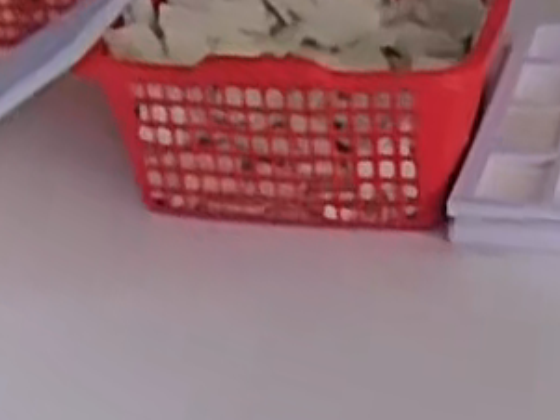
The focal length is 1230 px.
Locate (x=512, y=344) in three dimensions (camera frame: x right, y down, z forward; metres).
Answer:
(0.192, 0.112, 1.011)

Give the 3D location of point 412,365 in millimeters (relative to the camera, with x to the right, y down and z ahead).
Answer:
(112, 131, 1036)

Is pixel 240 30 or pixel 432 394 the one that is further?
pixel 240 30

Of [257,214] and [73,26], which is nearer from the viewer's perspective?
[257,214]

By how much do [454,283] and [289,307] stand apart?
15.4 cm

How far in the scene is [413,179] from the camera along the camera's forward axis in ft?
3.36

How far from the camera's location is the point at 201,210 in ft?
3.60

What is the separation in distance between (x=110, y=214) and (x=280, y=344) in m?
0.20

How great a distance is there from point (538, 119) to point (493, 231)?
0.497ft

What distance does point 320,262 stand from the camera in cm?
107.7

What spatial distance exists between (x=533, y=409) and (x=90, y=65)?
46.5 cm

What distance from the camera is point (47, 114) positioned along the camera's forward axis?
3.617 ft

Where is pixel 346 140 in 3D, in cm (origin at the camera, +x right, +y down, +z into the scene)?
(5.5, -5.7, 101.0)

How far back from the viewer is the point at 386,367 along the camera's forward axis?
1.04 meters

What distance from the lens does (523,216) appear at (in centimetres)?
96.3

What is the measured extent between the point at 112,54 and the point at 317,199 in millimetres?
213

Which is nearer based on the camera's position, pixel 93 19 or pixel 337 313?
pixel 337 313

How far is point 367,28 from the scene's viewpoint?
1245mm

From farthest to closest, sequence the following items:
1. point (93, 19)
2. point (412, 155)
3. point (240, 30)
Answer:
point (93, 19)
point (240, 30)
point (412, 155)

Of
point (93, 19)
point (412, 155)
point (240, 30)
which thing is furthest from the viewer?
point (93, 19)

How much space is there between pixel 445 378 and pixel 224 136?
0.27 m

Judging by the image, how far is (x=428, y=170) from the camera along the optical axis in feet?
3.35

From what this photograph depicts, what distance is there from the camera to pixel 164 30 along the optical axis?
109.9cm
